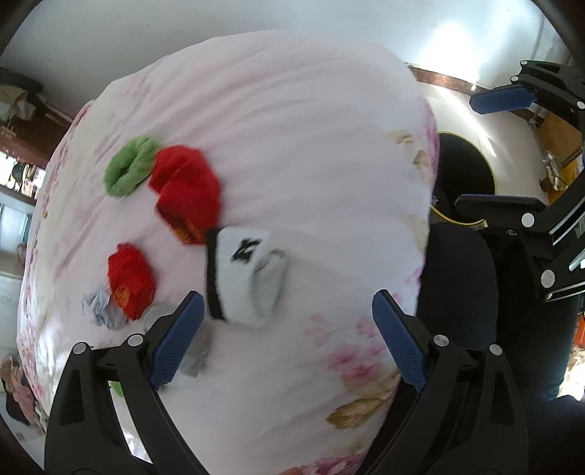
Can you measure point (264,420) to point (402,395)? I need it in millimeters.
138 mm
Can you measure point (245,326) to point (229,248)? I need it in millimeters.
76 mm
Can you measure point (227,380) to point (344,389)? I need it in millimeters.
114 mm
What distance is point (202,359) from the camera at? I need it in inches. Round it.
8 in
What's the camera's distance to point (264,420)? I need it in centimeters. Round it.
17 cm
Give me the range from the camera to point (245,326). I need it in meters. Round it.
0.19 m
